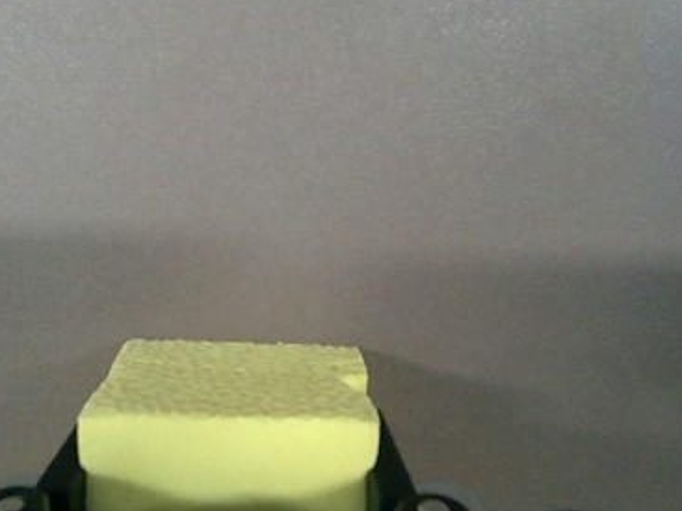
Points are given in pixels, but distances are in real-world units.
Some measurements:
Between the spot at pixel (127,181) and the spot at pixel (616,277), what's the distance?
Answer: I get 125 millimeters.
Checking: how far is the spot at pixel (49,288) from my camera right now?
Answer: I'd say 177 millimeters.
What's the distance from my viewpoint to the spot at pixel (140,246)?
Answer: It's about 178 millimeters away.
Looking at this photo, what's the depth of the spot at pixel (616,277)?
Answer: 189 millimeters from the camera.
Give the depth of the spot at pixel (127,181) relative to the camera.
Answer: Its depth is about 175 millimeters.
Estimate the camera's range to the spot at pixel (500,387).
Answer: It's roughly 190 millimeters from the lens.
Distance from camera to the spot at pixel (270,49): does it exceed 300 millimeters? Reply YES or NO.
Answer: NO.
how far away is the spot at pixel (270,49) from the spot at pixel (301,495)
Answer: Close to 103 millimeters.
